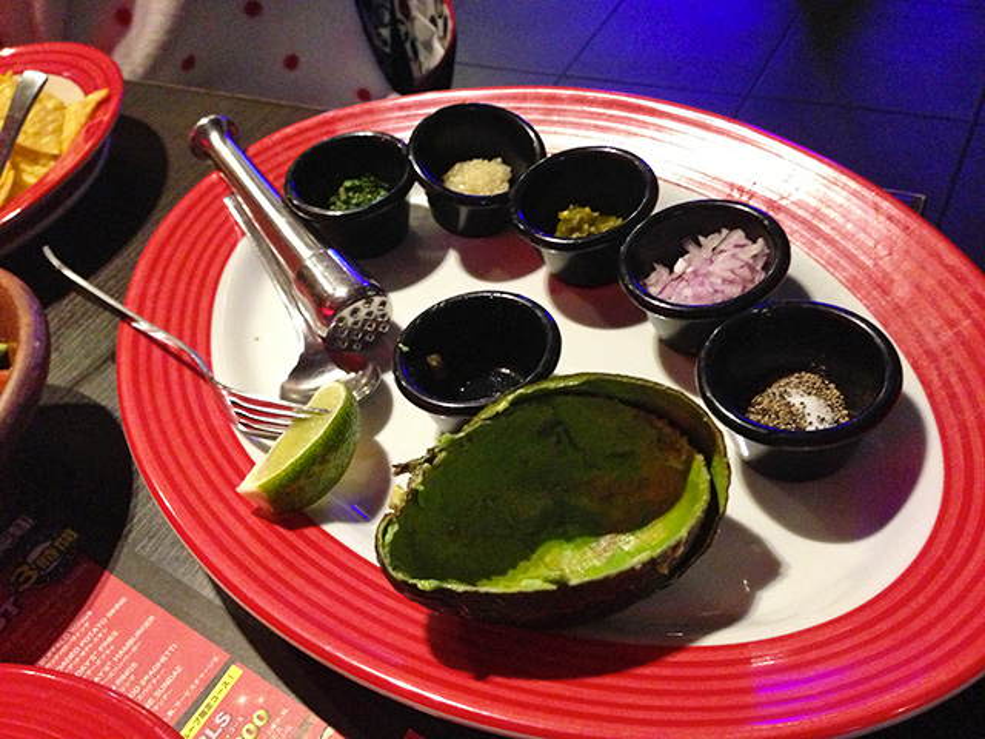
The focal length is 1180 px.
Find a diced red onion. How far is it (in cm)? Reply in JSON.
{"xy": [711, 270], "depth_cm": 43.5}
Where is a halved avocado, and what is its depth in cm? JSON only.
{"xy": [557, 502], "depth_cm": 37.2}
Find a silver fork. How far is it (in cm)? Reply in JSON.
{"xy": [236, 401], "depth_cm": 43.5}
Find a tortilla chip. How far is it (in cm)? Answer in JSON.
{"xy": [79, 116], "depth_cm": 54.9}
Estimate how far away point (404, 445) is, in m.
0.438
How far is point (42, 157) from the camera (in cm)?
54.1
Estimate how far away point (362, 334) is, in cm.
45.9
